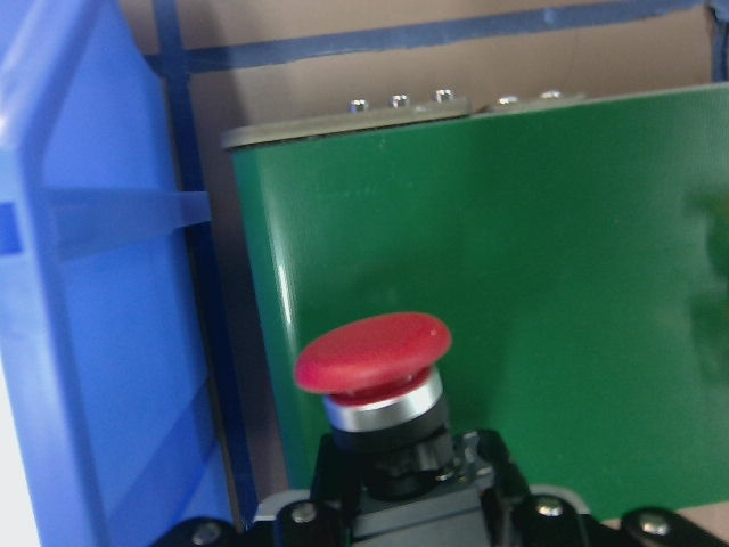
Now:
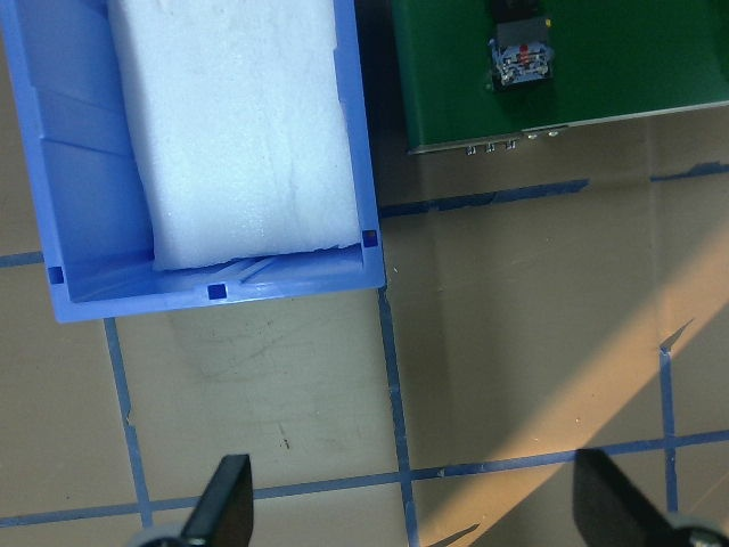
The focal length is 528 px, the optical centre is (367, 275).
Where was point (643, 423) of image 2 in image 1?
out of view
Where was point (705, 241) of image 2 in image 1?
out of view
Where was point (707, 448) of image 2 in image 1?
out of view
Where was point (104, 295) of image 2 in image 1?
out of view
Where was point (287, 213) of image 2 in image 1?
out of view
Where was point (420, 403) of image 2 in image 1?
out of view
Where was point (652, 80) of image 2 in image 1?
out of view
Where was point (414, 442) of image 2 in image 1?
out of view
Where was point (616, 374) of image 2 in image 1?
out of view
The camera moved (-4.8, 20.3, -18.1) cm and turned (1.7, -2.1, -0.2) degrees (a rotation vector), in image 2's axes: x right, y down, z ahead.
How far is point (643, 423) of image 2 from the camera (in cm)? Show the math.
In image 1: out of view, so can't triangulate
Estimated depth ≈ 46.7 cm
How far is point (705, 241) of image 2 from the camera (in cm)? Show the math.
In image 1: out of view, so can't triangulate
Estimated depth ≈ 44.6 cm
